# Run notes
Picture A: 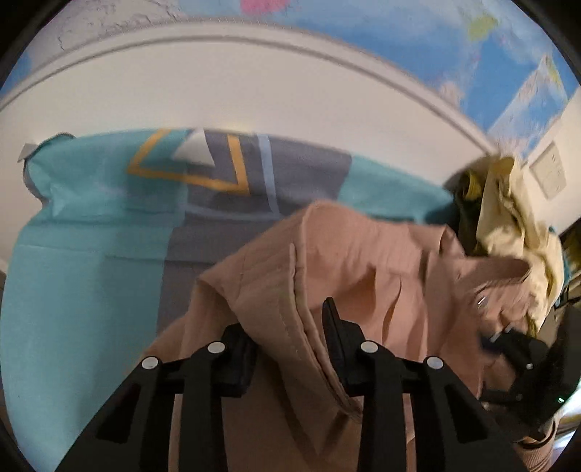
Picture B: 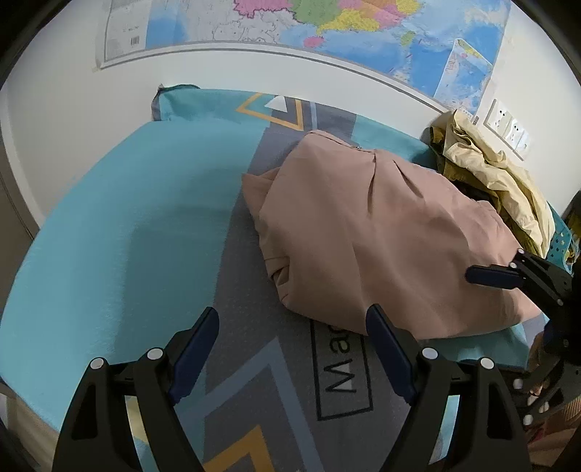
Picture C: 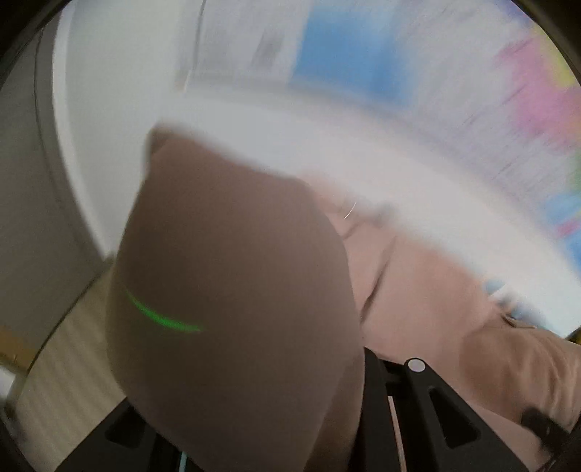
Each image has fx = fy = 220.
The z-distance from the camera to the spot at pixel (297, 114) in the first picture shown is 0.178 meters.
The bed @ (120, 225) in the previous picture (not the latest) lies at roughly 0.163 meters from the camera.
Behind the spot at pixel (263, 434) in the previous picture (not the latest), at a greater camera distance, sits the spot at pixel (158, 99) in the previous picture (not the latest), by 0.230 meters.
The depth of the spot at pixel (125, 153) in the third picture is 0.377 meters.
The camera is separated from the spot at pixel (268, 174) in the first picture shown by 0.219 meters.
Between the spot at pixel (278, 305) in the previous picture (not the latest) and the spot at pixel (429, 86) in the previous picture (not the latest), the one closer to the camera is the spot at pixel (278, 305) in the previous picture (not the latest).
